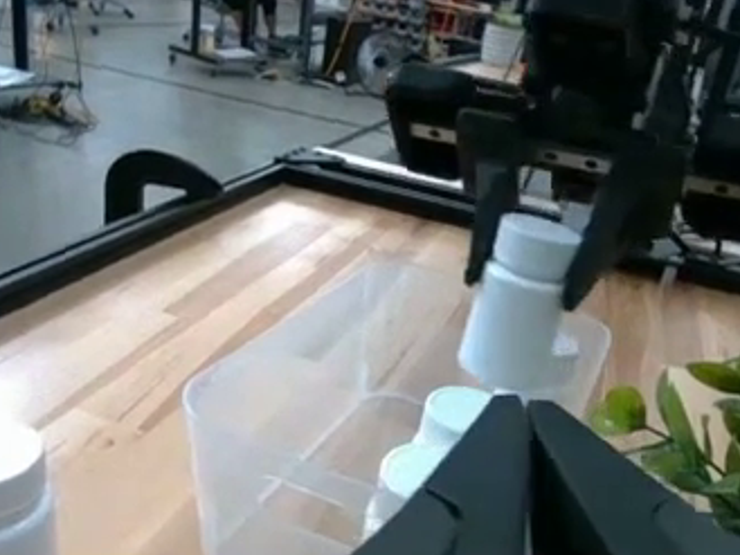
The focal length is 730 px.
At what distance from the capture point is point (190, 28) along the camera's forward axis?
16.558 ft

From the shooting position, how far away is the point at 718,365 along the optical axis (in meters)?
0.278

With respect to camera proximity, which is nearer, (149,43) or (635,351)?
(635,351)

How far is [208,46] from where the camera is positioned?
505.4 cm

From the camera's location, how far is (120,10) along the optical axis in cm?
512.6

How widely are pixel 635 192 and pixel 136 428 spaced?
271mm

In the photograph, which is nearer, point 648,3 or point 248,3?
point 648,3

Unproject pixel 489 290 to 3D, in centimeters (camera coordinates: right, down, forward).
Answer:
(5.2, 0.6, 30.6)

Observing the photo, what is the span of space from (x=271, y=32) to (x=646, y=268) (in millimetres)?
4556

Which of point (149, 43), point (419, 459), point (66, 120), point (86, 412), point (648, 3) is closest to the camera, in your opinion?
point (419, 459)

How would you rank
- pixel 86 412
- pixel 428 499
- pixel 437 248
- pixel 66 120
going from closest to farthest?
pixel 428 499 < pixel 86 412 < pixel 437 248 < pixel 66 120

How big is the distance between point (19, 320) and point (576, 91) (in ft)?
1.172

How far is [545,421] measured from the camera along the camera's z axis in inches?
3.67

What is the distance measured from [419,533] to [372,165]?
81.4 centimetres

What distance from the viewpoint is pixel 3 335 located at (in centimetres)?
45.2

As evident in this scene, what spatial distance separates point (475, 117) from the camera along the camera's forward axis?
33.4 centimetres

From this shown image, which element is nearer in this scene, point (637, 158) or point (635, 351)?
point (637, 158)

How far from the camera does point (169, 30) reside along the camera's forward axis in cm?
515.4

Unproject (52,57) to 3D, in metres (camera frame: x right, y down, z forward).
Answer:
(-1.887, -1.326, 4.742)

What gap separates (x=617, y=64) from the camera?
12.21 inches

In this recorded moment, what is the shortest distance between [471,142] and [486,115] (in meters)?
0.014

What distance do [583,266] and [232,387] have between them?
156 millimetres

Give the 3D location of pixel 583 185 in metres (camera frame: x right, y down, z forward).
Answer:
(0.103, -0.044, 0.341)
